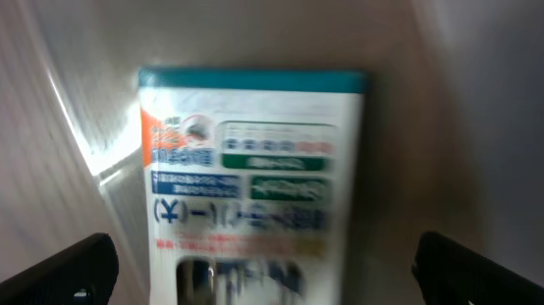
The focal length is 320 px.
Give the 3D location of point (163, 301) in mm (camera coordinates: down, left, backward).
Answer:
(61, 44, -129)

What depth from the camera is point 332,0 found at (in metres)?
0.122

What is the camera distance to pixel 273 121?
0.106 m

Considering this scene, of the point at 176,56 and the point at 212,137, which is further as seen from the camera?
the point at 176,56

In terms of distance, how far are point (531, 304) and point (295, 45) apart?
104mm

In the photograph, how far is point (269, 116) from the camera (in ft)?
0.345

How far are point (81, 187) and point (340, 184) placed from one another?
12.1cm

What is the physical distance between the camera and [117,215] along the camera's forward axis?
152 mm

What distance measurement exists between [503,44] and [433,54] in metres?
0.025

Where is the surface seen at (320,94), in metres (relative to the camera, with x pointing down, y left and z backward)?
(-0.019, -0.016, -0.104)

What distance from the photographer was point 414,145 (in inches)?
5.22

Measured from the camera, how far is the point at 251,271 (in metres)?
0.121

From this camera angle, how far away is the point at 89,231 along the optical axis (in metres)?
0.155

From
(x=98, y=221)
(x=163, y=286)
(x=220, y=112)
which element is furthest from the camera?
(x=98, y=221)

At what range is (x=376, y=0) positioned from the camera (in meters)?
0.121

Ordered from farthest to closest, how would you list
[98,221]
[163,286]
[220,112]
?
[98,221]
[163,286]
[220,112]

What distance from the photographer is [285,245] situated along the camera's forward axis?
11.8cm

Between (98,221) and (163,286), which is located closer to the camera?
(163,286)

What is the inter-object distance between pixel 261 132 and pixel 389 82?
58 millimetres

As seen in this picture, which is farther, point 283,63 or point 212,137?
point 283,63

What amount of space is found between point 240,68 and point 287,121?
39 mm

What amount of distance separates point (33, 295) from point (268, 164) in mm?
70

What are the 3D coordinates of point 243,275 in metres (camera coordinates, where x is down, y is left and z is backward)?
(0.047, 0.011, -0.122)
